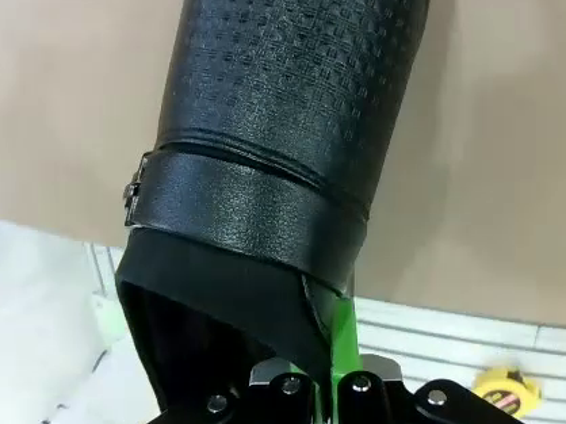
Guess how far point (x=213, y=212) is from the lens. About 110 millimetres.
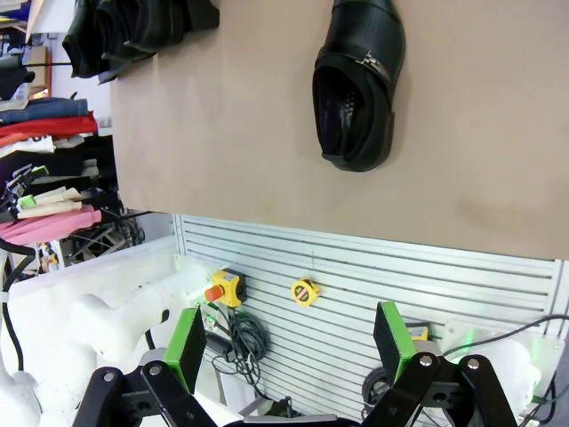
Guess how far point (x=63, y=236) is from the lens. About 1467 millimetres.
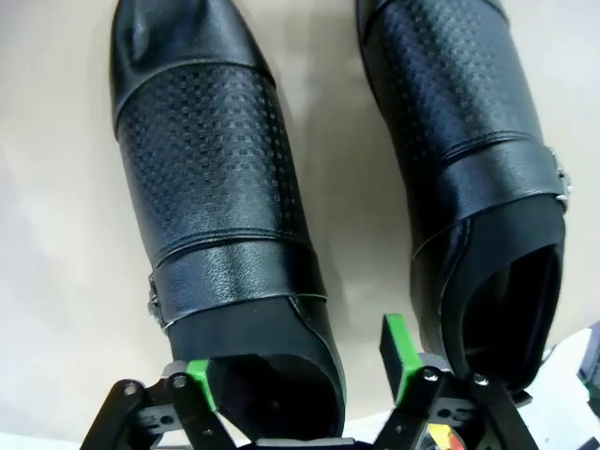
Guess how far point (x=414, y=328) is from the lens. About 232 millimetres.
